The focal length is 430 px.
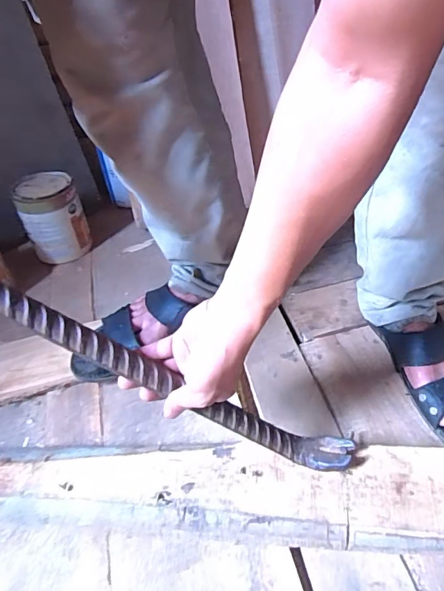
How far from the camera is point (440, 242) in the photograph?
0.47m

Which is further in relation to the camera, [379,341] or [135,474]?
[379,341]

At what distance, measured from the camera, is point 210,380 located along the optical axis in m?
0.37

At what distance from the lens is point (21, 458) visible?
0.55 meters

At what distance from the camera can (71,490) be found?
50.4cm

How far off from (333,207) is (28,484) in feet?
1.46

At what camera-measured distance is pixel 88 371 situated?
2.036 ft

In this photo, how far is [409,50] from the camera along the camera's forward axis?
0.19 meters

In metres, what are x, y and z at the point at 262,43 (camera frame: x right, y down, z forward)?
(0.082, -0.515, 0.796)

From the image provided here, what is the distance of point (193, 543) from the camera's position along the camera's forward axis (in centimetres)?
48.8

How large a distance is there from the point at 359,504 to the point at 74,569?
0.29m

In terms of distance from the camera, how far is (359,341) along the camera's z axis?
2.123 feet

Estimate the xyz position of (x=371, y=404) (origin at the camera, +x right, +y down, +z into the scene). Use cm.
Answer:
(20.0, 13.7, 57.3)

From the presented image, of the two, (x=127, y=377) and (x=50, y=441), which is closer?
(x=127, y=377)

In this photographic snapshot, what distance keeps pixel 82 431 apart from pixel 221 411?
0.782 ft

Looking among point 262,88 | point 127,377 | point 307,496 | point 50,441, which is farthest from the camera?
point 262,88

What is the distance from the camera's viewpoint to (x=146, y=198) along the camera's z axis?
51.1 cm

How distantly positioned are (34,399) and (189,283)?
25.5 centimetres

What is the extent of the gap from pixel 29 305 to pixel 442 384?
0.47 metres

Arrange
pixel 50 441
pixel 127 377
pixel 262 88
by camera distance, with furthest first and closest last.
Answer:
pixel 262 88 > pixel 50 441 > pixel 127 377

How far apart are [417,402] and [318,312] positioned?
0.20m

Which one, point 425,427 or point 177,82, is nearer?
point 177,82

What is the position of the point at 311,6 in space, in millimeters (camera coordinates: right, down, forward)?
(181, -593, 778)
